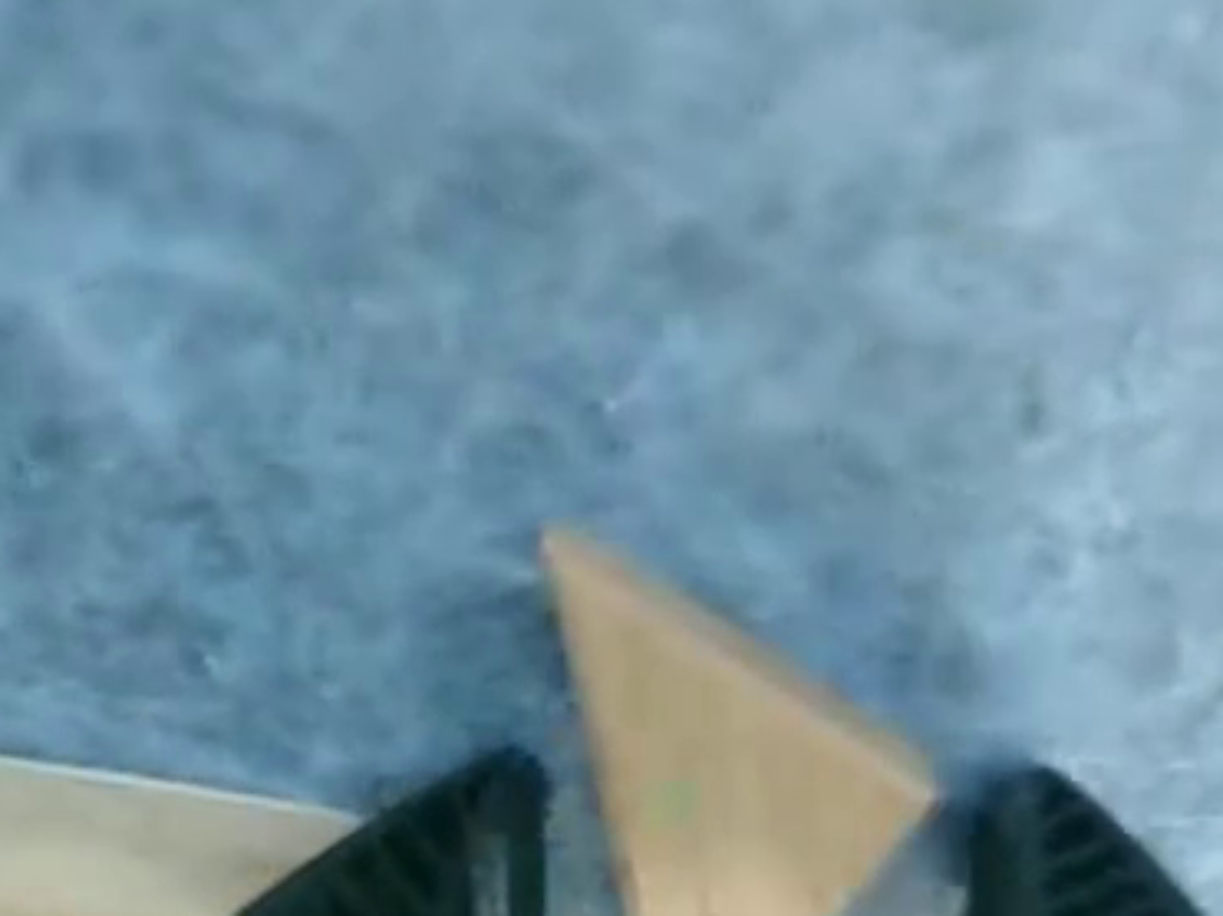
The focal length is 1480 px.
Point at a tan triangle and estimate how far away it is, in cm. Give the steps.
Location: (753, 795)
Edge pixels: (606, 813), (909, 745)
Apparent size = sqrt((909 - 606)^2 + (813 - 745)^2) = 311 px
Real size: about 2.3 cm
Distance = focal length * real size / apparent size = 1480 * 2.3 / 311 = 10.9 cm
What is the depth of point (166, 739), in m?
0.12
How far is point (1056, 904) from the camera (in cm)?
10.1
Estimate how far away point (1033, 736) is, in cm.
11.5
